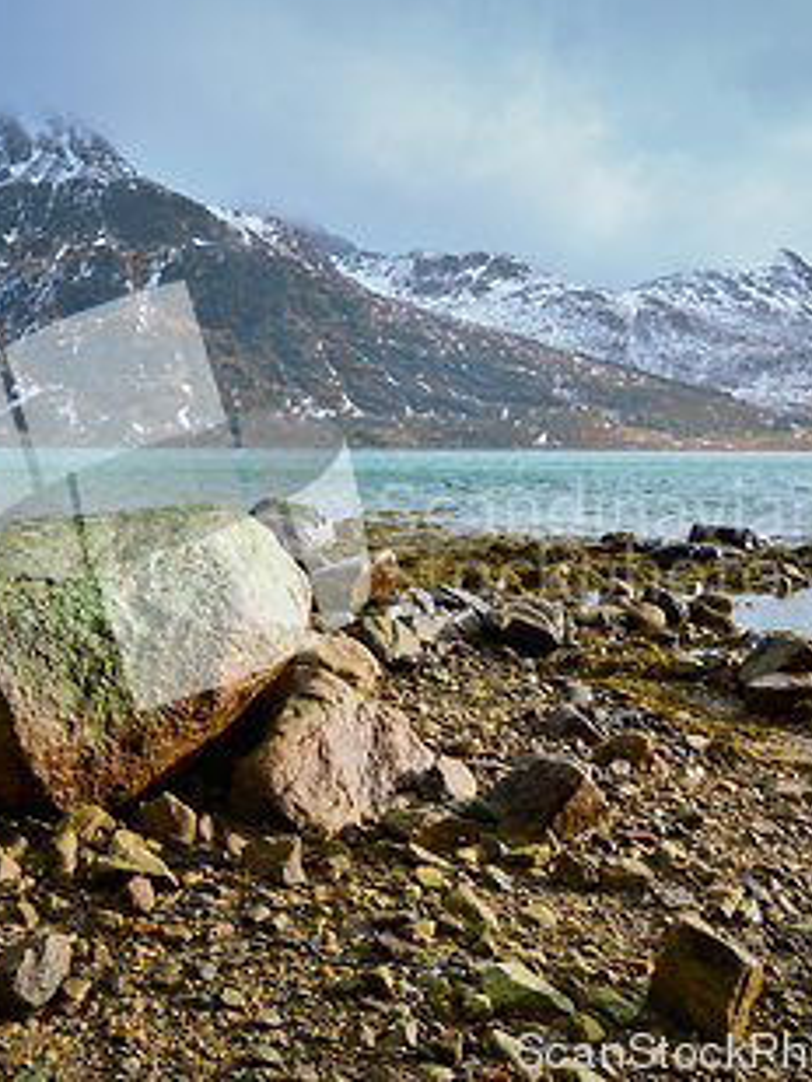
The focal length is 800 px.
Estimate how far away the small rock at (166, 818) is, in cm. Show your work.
Edge pixels: (136, 818), (197, 818)
Physical span ≈ 31.9 cm
Apparent span = 197 − 136 = 61 px
Distance from the camera = focal length × physical span / apparent span = 800 × 31.9 / 61 = 418.4 cm
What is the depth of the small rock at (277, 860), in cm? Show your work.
Edge pixels: (242, 860), (302, 860)
Physical span ≈ 30.4 cm
Apparent span = 302 − 242 = 60 px
Distance from the camera = focal length × physical span / apparent span = 800 × 30.4 / 60 = 405.3 cm
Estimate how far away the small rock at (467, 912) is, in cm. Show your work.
Edge pixels: (451, 888), (497, 934)
Physical span ≈ 31.0 cm
Apparent span = √((497 − 451)² + (934 − 888)²) = 65 px
Distance from the camera = focal length × physical span / apparent span = 800 × 31.0 / 65 = 381.5 cm
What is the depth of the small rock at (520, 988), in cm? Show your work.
Edge pixels: (482, 992), (570, 1000)
Physical span ≈ 34.7 cm
Apparent span = √((570 − 482)² + (1000 − 992)²) = 88 px
Distance from the camera = focal length × physical span / apparent span = 800 × 34.7 / 88 = 315.5 cm
